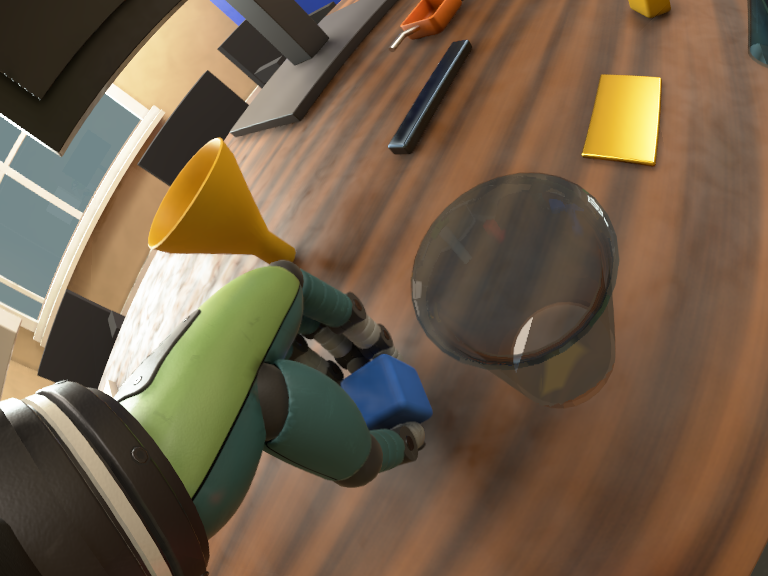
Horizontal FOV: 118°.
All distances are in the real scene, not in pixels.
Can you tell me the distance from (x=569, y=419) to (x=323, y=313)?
0.126 metres

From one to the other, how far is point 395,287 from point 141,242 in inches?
138.73

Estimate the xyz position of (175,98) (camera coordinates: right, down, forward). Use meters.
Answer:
(-1.940, -1.763, 2.782)

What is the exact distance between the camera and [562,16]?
0.275 metres

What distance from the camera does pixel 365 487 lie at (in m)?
0.200

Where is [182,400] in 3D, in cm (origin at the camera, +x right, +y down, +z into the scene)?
(-4.4, 2.5, 7.1)

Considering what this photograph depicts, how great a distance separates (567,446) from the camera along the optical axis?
15.0cm

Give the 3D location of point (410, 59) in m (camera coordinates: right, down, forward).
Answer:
(0.032, -0.274, 0.389)

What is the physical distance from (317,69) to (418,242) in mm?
407

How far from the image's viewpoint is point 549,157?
22.3 cm

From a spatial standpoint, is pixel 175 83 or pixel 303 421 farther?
pixel 175 83

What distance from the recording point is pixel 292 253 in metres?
0.336

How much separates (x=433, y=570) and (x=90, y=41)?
0.617 metres

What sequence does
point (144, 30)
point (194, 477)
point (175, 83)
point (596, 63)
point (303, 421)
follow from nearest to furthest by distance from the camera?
point (194, 477) < point (303, 421) < point (596, 63) < point (144, 30) < point (175, 83)

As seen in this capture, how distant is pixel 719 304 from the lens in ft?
0.423

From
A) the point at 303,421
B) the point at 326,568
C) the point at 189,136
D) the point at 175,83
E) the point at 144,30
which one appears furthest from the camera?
the point at 175,83

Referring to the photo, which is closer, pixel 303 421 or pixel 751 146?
pixel 303 421

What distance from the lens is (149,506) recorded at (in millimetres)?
47

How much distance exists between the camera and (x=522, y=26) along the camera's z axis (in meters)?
0.301

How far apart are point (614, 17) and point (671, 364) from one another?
316 mm

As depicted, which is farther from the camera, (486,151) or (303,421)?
(486,151)

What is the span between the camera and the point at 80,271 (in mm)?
2548

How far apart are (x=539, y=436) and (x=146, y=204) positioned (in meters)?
3.630
